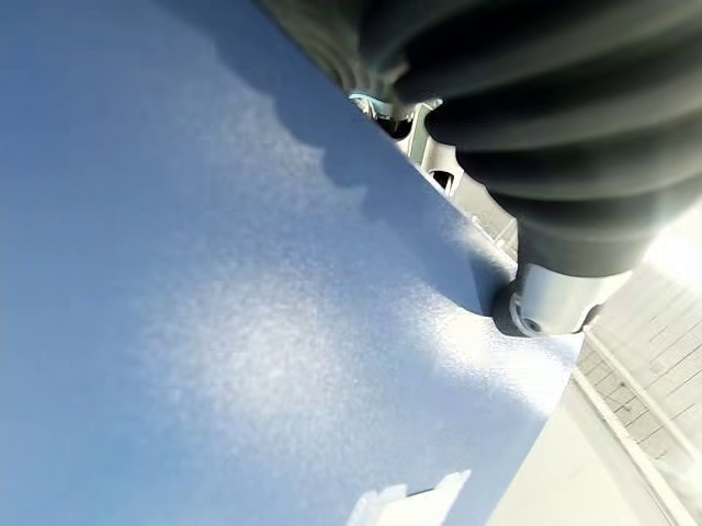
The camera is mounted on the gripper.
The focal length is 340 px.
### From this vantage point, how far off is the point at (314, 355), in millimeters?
Roughly 101 millimeters.

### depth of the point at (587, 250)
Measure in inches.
Roughly 3 inches.

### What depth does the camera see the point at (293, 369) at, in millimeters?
Roughly 98 millimeters.

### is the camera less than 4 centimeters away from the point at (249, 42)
No.

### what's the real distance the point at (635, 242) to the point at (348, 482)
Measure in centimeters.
Roughly 11 centimeters.

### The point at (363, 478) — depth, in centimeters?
Roughly 12 centimeters.

